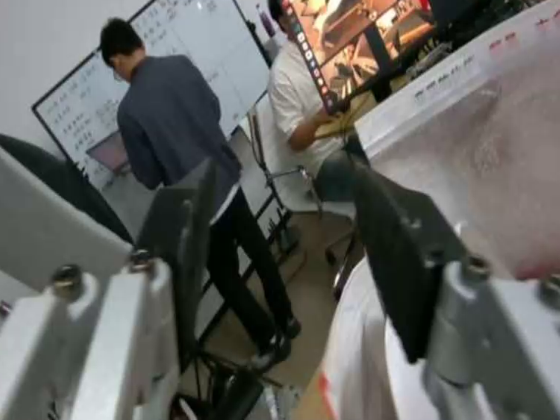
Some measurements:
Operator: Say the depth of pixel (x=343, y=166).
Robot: 181.1cm
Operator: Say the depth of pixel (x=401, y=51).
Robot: 120.3cm
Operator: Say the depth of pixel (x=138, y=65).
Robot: 179.5cm
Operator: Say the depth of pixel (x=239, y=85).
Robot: 297.4cm
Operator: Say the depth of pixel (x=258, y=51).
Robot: 305.1cm
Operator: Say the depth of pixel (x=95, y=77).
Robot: 232.5cm
